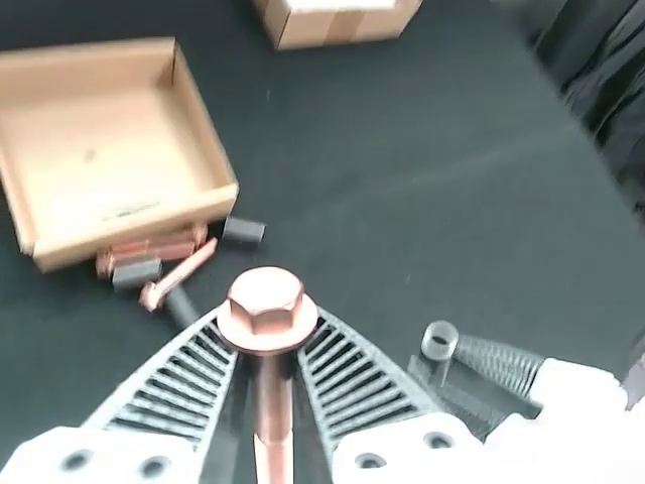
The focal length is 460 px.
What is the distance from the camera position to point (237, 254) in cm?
38.8

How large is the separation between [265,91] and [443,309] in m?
0.28

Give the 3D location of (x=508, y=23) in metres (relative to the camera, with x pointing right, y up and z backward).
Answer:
(0.307, 0.331, -0.722)

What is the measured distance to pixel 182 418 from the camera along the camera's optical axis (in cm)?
8.4

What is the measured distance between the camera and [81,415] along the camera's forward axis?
0.30 m

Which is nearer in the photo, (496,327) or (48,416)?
(48,416)

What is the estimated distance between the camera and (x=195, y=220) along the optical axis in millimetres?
368

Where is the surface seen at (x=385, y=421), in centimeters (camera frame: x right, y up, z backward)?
(1.3, -3.4, -8.4)

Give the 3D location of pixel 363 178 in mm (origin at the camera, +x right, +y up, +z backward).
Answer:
(53, 58, -476)

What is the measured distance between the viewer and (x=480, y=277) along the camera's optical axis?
477 mm

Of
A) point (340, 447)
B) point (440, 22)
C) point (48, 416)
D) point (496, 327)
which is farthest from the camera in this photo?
point (440, 22)

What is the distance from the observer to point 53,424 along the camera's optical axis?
0.29 metres

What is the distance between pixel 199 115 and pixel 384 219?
0.20m

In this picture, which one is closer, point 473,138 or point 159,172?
point 159,172

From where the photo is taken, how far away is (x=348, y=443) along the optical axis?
7.6cm

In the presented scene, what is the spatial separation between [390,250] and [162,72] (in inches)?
10.74

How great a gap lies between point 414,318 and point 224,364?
350 mm

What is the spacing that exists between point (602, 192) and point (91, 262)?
0.63 metres

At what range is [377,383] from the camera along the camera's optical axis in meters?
0.09

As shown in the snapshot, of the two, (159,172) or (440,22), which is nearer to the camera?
(159,172)

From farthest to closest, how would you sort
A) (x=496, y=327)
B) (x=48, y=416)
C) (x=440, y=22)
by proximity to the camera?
(x=440, y=22)
(x=496, y=327)
(x=48, y=416)

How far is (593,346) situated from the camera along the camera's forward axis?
1.629 ft

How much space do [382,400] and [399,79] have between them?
53.5 centimetres
